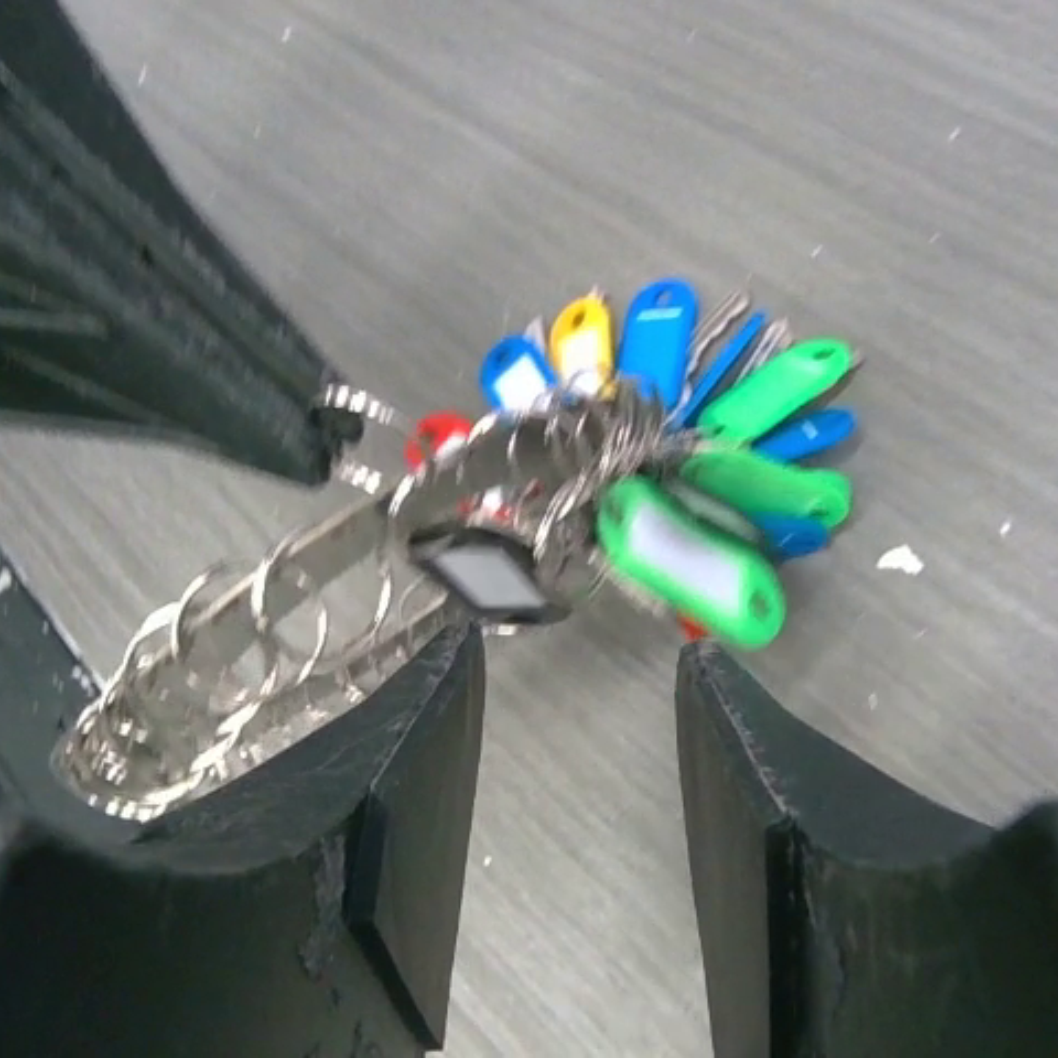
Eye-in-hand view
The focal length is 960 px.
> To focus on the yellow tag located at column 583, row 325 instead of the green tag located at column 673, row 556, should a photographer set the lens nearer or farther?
Farther.
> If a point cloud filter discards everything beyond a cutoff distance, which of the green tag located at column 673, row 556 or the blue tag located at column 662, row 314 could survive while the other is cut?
The green tag.
